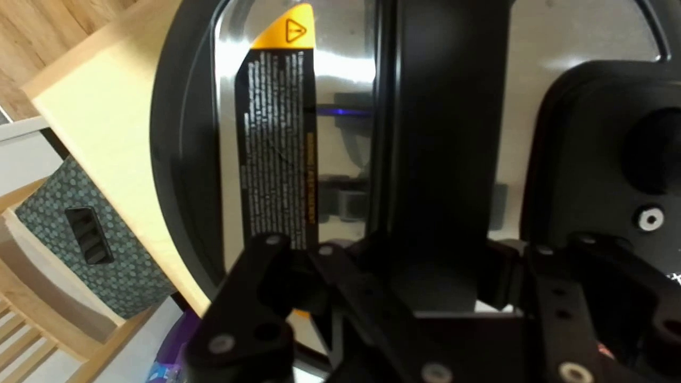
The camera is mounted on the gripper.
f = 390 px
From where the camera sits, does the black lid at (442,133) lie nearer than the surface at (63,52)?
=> Yes
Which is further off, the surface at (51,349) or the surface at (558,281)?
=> The surface at (51,349)
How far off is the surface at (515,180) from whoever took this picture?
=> Approx. 17.7 centimetres
